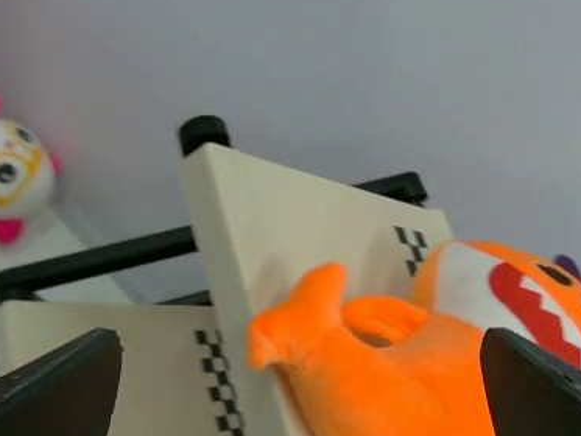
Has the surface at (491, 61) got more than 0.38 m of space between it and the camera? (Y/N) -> Y
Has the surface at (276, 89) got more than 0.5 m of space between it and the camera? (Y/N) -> Y
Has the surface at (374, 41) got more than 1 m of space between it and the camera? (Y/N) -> N
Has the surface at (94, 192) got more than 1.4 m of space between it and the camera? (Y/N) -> N
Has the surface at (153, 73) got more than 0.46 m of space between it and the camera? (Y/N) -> Y
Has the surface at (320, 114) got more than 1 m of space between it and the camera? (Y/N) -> N
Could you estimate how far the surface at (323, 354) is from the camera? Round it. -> approx. 0.23 m
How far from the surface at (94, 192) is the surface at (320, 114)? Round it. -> approx. 0.31 m
